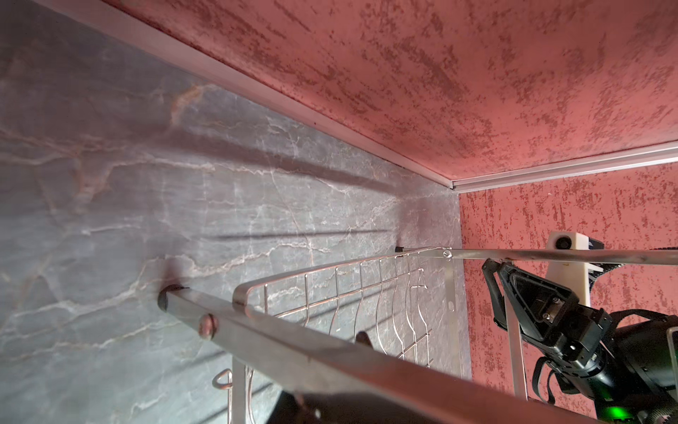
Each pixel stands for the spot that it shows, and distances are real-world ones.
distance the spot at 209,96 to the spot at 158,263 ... 12 cm
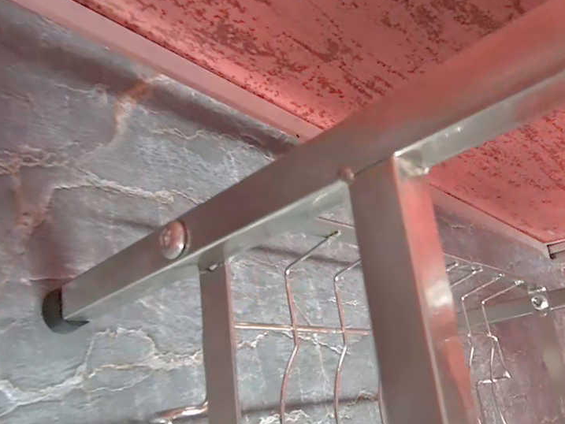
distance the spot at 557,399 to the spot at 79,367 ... 55 cm
